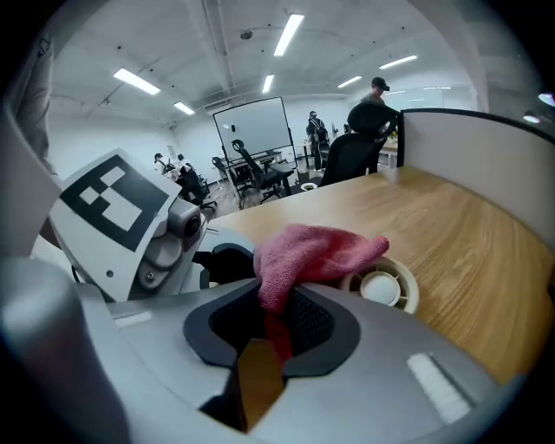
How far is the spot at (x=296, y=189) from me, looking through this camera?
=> That's 124.8cm.
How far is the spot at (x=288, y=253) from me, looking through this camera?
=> 9.8cm.
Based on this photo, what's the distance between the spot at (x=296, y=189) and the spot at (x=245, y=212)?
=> Just about 95.7cm.
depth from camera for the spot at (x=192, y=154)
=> Its depth is about 472.2cm.
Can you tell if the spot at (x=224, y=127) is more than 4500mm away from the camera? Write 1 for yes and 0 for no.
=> 0
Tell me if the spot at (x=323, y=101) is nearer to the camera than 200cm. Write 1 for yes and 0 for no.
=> 0
